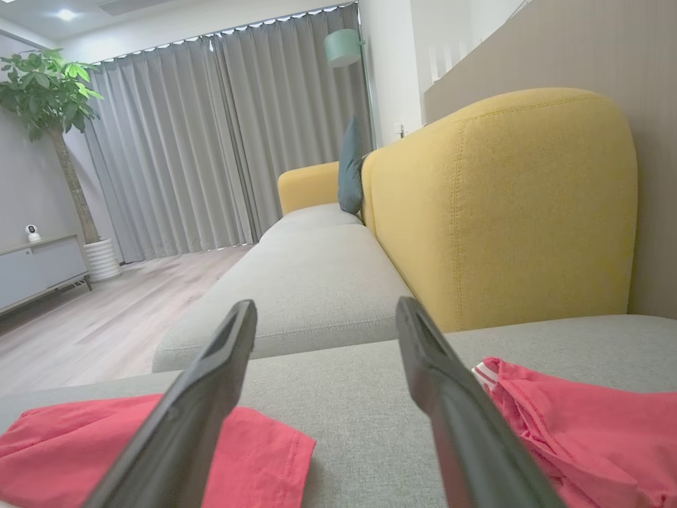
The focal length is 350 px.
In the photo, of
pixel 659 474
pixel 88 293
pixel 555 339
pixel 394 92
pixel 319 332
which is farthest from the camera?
pixel 88 293

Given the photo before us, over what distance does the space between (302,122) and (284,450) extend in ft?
12.20

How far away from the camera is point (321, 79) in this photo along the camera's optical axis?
356.9cm

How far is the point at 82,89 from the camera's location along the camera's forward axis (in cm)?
293.2

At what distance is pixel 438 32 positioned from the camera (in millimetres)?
1699

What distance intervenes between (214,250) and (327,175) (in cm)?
170.1

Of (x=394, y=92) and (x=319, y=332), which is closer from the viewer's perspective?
(x=319, y=332)

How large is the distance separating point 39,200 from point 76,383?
2340mm

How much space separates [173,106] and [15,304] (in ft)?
7.83

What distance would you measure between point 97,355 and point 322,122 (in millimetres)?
2953

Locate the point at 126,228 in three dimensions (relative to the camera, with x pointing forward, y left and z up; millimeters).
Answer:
(3821, 2384, 284)

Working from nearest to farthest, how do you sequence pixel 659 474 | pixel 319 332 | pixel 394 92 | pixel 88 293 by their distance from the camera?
pixel 659 474
pixel 319 332
pixel 394 92
pixel 88 293

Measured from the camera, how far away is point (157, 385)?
1.425ft

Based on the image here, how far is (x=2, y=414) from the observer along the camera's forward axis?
1.399 ft

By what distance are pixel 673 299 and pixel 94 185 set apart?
4413mm

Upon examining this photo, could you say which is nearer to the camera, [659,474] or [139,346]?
[659,474]

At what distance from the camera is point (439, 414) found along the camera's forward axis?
0.240 feet

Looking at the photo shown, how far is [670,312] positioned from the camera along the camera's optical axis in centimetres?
51.5

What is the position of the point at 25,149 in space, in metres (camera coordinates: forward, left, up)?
(2.747, 2.584, 0.872)

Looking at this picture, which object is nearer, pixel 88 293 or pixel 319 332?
pixel 319 332

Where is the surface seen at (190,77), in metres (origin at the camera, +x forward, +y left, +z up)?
(3.535, 1.489, 1.762)

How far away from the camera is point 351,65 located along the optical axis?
3.54m

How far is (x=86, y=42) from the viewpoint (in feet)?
11.22
